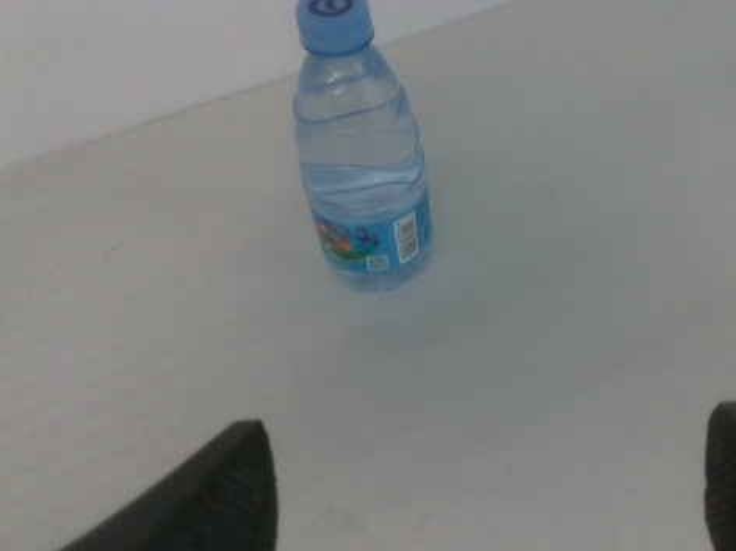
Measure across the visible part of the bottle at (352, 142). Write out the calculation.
True size: about 5.9 cm
Edges: (298, 150), (419, 134)
Size in pixels = sqrt((419 - 298)^2 + (150 - 134)^2) = 122 px
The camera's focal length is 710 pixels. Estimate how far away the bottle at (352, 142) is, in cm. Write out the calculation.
Distance from the camera = focal length * true size / size in pixels = 710 * 5.9 / 122 = 34.3 cm
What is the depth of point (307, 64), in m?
0.314
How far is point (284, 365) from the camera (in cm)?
39.4
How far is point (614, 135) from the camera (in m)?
0.523
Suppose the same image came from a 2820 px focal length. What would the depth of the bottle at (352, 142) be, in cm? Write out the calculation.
Distance from the camera = focal length * true size / size in pixels = 2820 * 5.9 / 122 = 136.4 cm
